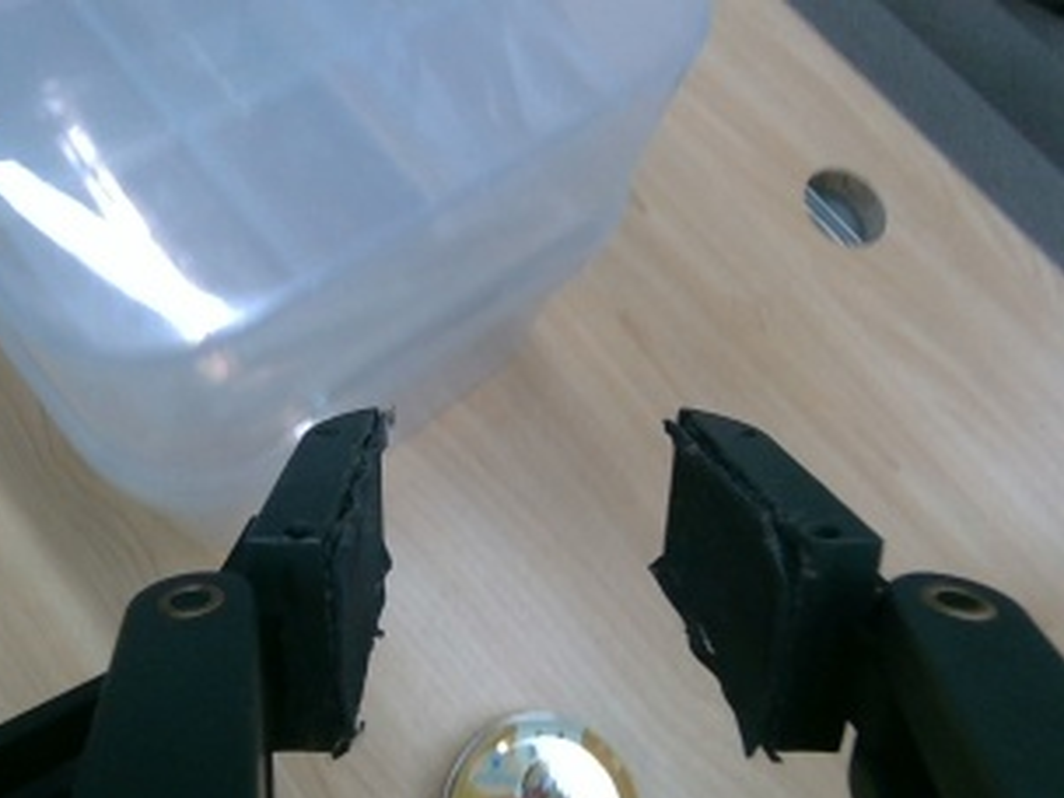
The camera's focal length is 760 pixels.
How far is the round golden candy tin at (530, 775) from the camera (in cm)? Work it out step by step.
True size: about 6.3 cm
Edges: (453, 775), (628, 775)
Size in pixels = 628 - 453 = 175 px
Distance from the camera = focal length * true size / size in pixels = 760 * 6.3 / 175 = 27.4 cm
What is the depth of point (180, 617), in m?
0.07
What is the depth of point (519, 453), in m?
0.33
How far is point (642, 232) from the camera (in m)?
0.38
